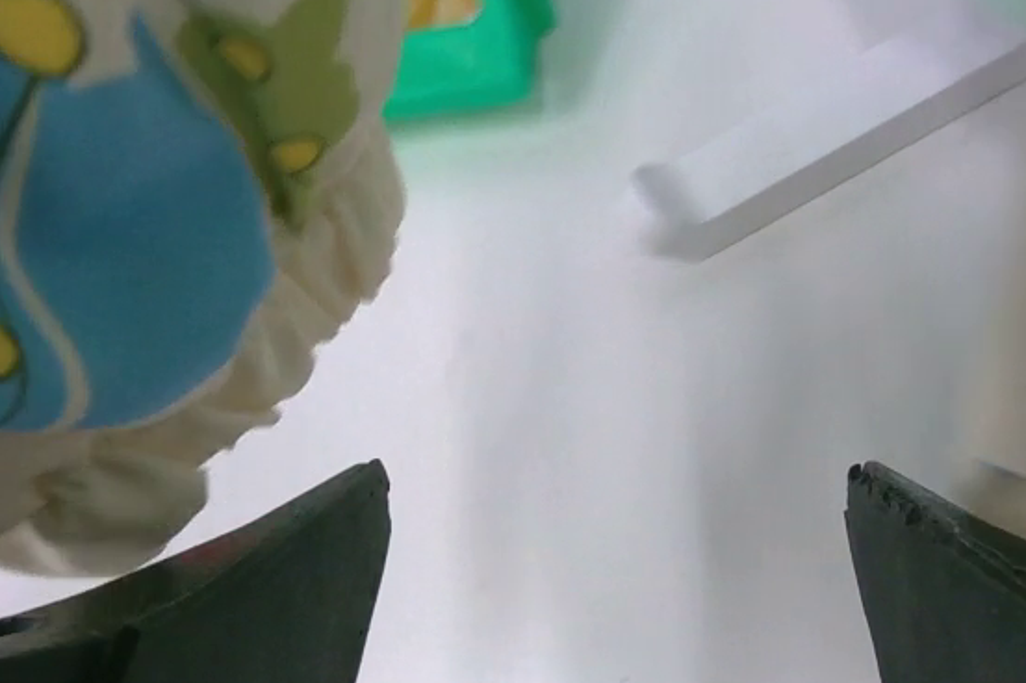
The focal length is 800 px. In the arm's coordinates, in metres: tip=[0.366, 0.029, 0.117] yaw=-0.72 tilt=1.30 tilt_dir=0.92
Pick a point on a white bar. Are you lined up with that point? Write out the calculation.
White bar: at (845, 151)
Spot straight below the gripper: (703, 576)
Offset right in the image ≈ 0.056 m
Offset up in the image ≈ 0.136 m
Image right, in the arm's axes = (cos(yaw), sin(yaw)) = (cos(-0.72), sin(-0.72)) = (0.752, -0.659)
Image up, in the arm's axes = (-sin(yaw), cos(yaw)) = (0.659, 0.752)
Move = offset right × image right + offset up × image up = 0.056 × (0.752, -0.659) + 0.136 × (0.659, 0.752) = (0.132, 0.065) m
New position = tip + move = (0.366, 0.029) + (0.132, 0.065) = (0.498, 0.094) m
Distance to move = √(0.132² + 0.065²) = 0.147 m
Lined up (within 0.02 m)? 0.147 ≥ 0.02, so no
